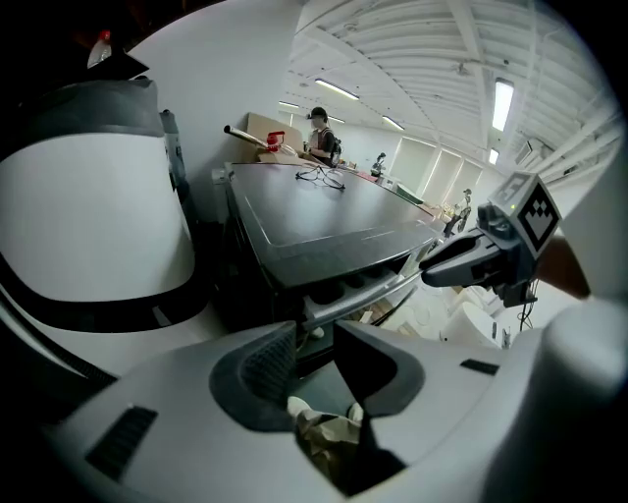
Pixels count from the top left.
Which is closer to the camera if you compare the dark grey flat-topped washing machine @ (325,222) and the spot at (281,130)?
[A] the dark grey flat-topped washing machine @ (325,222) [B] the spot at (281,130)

[A]

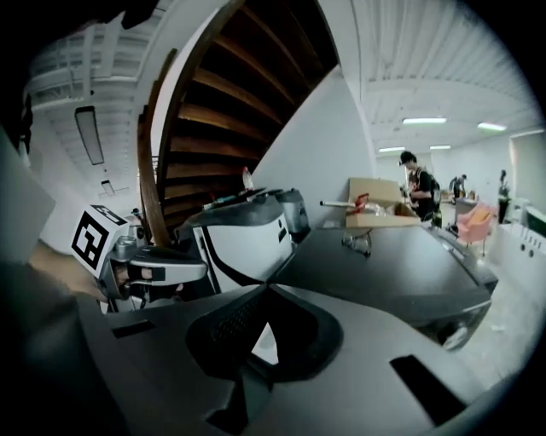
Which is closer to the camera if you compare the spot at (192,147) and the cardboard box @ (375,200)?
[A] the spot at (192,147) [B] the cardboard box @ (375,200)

[A]

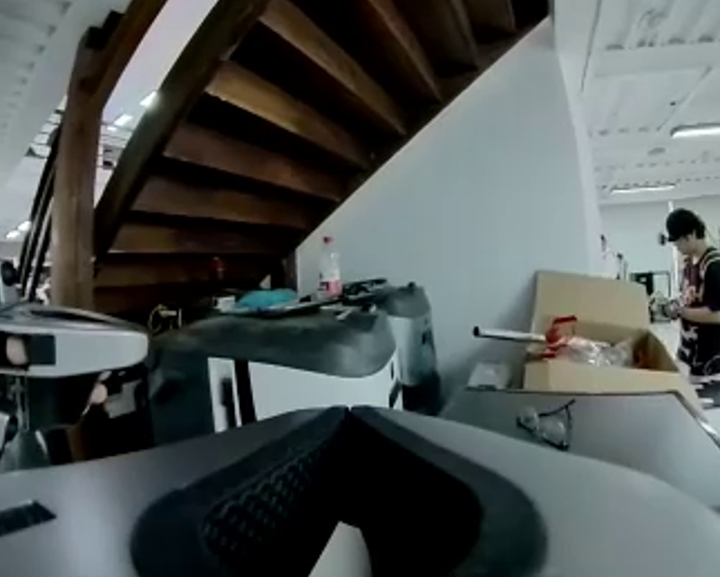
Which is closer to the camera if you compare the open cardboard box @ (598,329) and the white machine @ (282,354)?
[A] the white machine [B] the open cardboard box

[A]

